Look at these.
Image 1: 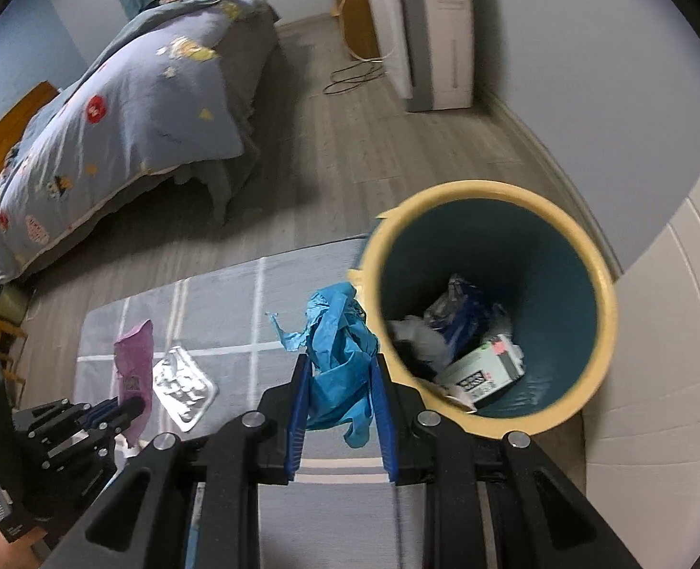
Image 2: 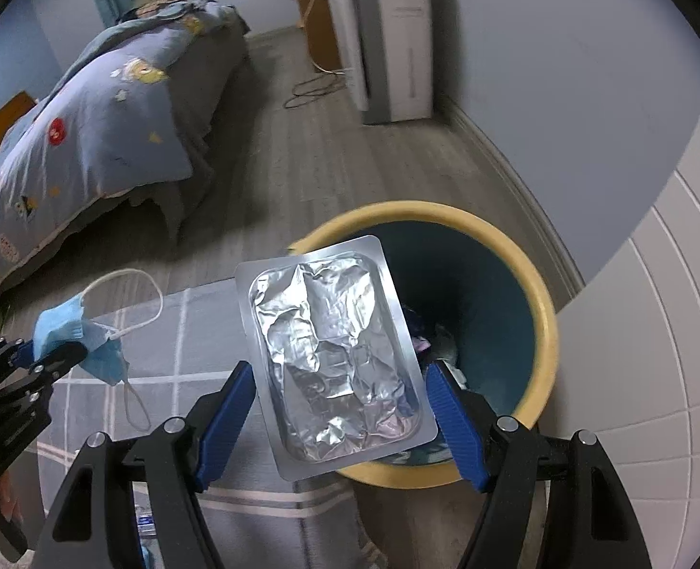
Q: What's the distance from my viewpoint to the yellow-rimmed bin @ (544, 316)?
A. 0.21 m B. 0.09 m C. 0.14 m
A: A.
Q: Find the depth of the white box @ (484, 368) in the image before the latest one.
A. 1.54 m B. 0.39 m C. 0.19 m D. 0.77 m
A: B.
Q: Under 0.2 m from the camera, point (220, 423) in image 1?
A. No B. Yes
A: A.
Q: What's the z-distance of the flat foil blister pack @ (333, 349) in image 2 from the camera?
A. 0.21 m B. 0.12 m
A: B.
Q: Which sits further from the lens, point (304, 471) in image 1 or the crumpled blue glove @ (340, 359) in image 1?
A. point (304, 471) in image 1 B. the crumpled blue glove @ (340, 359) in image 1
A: A.
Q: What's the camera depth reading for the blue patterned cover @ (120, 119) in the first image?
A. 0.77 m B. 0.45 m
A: B.
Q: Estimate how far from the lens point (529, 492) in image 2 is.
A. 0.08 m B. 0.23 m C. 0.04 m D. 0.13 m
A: C.
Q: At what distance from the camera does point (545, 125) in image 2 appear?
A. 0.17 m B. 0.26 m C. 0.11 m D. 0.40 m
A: D.
